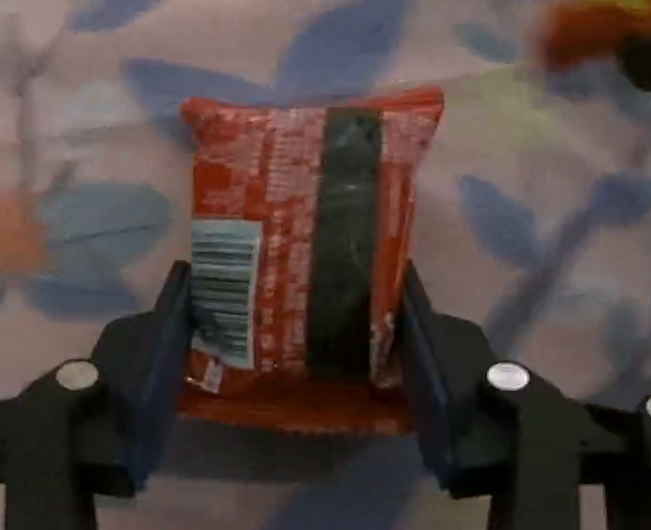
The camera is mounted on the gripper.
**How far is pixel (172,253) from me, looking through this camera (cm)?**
13.8 cm

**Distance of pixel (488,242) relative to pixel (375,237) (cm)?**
5.5 cm

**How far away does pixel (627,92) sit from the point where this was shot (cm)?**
16.9 cm

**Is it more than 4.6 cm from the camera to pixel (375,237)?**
yes

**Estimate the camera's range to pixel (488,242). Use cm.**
15.1 cm

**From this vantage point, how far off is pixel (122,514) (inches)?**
4.8 in

